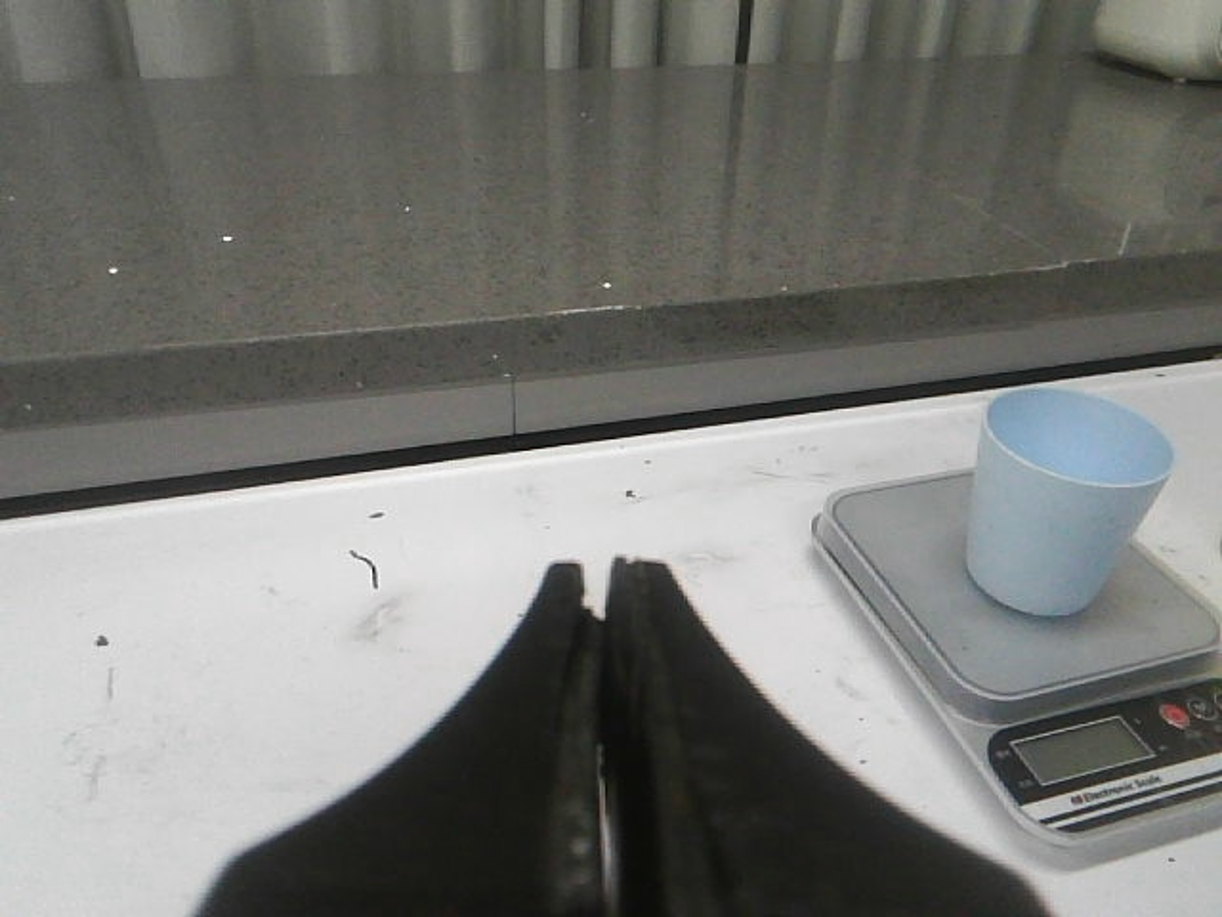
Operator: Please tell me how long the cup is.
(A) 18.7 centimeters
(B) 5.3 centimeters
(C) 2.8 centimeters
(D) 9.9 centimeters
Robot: D
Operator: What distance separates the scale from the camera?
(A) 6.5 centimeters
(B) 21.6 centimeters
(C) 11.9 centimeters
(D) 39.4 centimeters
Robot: D
